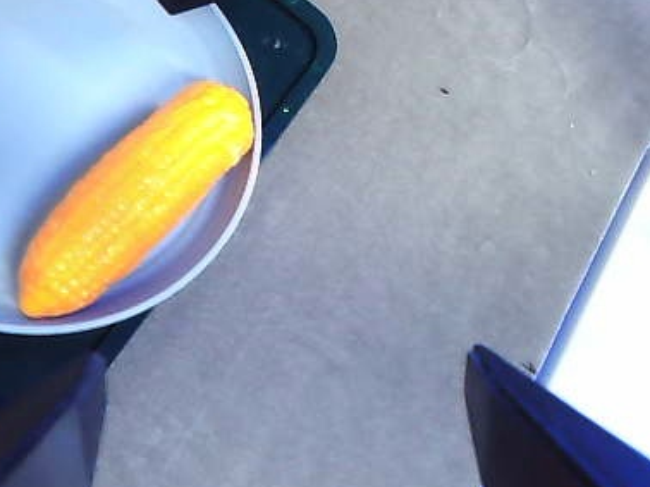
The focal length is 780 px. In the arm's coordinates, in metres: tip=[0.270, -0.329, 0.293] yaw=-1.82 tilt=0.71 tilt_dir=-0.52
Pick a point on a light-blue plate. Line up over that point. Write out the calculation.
Light-blue plate: at (6, 43)
Spot straight below the gripper: (162, 420)
Offset right in the picture ≈ -0.087 m
Offset up in the picture ≈ 0.180 m
Picture right, in the arm's axes = (cos(yaw), sin(yaw)) = (cos(-1.82), sin(-1.82)) = (-0.247, -0.969)
Picture up, in the arm's axes = (-sin(yaw), cos(yaw)) = (0.969, -0.247)
Move = offset right · picture right + offset up · picture up = -0.087 · (-0.247, -0.969) + 0.180 · (0.969, -0.247) = (0.196, 0.040) m
Goal = tip + move = (0.270, -0.329) + (0.196, 0.040) = (0.466, -0.289) m
Distance to move = √(0.196² + 0.040²) = 0.200 m
Lined up to begin with (within 0.02 m)? 0.200 ≥ 0.02, so no
